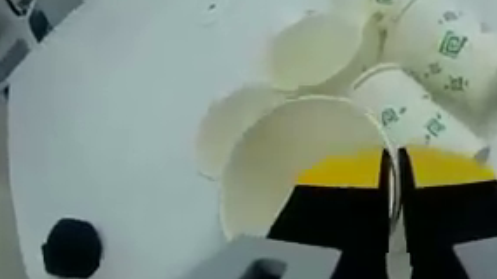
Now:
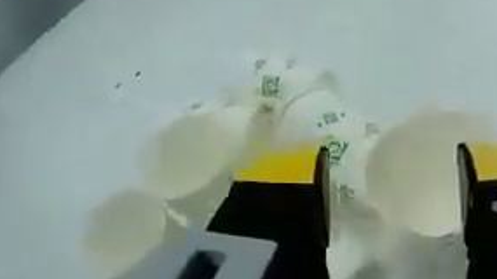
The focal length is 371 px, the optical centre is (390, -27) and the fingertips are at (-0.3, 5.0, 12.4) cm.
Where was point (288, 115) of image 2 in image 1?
[406, 17]
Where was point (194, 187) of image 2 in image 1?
[320, 79]
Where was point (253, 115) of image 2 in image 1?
[368, 21]
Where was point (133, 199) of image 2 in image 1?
[250, 94]
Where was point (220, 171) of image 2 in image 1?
[347, 64]
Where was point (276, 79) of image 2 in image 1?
out of view
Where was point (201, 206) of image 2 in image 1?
[334, 91]
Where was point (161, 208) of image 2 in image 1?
[282, 99]
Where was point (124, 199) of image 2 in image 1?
[239, 95]
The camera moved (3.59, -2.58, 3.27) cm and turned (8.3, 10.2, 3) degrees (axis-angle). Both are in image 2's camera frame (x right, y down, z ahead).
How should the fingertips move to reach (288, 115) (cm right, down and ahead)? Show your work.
In image 1: (406, 17)
Lens distortion: too large to triangulate
Depth: about 22.7 cm
Right of the camera: about -6.8 cm
Down from the camera: about 9.5 cm
Offset = (right, down, depth) - fingertips = (-6.8, 9.5, 22.7) - (-0.3, 5.0, 12.4) = (-6.5, 4.5, 10.3) cm
Between the fingers? no
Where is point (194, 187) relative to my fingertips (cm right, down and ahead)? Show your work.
In image 1: (320, 79)
Lens distortion: too large to triangulate
Depth: about 16.2 cm
Right of the camera: about -11.1 cm
Down from the camera: about 12.1 cm
Offset = (right, down, depth) - fingertips = (-11.1, 12.1, 16.2) - (-0.3, 5.0, 12.4) = (-10.8, 7.1, 3.8) cm
Between the fingers? no
